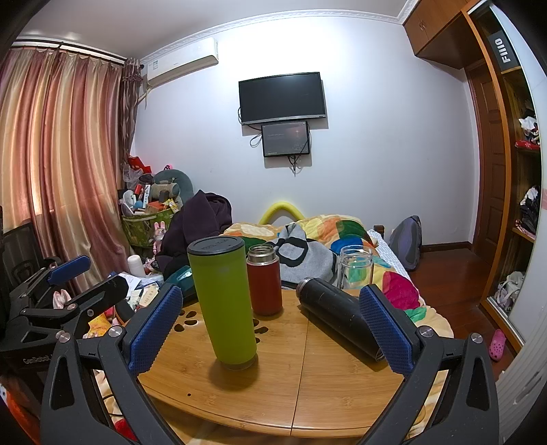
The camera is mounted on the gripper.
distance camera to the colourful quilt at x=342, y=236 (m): 0.957
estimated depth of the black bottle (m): 0.289
